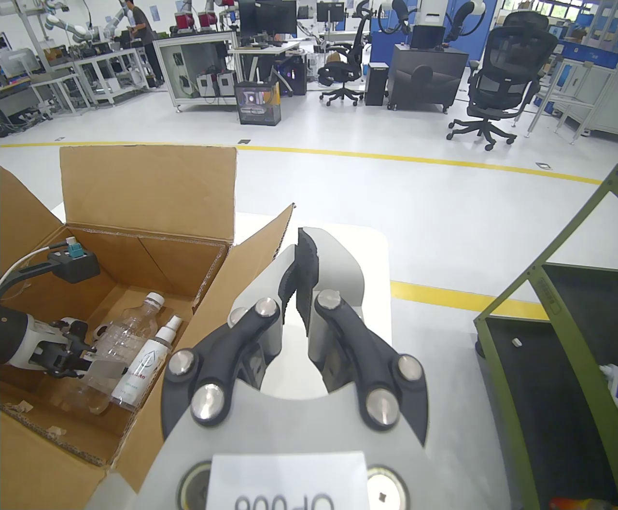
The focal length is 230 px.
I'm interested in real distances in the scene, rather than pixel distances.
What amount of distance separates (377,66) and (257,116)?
1775 mm

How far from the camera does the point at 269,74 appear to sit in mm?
2985

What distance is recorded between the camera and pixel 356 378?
0.065m

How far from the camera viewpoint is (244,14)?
251.7 centimetres

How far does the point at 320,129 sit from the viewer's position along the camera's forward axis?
2.665 meters

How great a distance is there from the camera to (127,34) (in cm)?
371.6

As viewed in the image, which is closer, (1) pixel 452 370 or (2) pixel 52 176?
(1) pixel 452 370

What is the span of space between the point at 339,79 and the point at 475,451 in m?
3.993

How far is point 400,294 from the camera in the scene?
3.557ft

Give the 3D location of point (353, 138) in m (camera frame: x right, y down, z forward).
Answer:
(0.605, -1.176, 2.450)

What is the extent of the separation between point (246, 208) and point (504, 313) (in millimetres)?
1586

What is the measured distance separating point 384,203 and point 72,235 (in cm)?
163.6

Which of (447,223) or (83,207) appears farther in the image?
(447,223)

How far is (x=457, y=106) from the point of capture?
3148 mm

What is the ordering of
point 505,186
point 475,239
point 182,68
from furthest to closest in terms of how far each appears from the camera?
1. point 182,68
2. point 505,186
3. point 475,239

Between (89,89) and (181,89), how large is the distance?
1964 millimetres

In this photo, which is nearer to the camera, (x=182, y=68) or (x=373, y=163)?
(x=373, y=163)

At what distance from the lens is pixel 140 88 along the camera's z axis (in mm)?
4208

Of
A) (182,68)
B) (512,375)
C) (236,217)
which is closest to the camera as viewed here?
(236,217)

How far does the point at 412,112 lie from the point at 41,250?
3.751 metres

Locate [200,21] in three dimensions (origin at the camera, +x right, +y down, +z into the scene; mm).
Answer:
(-1268, -3006, 2866)

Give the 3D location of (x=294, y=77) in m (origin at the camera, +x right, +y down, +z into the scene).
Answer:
(-0.043, -2.629, 3.483)

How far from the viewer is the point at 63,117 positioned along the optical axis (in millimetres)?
3704
